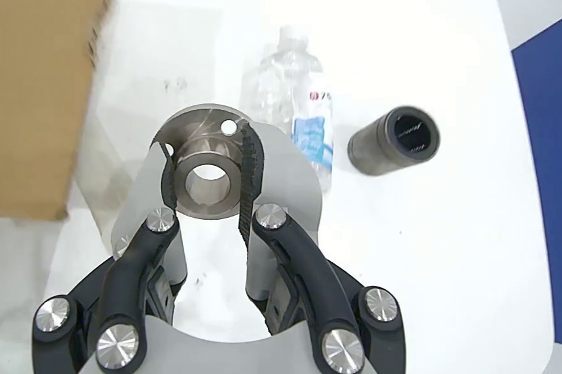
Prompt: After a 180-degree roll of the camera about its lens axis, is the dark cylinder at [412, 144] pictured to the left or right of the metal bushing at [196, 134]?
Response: left

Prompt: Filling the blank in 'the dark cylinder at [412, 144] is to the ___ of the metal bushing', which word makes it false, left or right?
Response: left

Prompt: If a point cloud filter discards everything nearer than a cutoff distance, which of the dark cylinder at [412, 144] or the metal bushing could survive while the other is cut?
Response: the dark cylinder

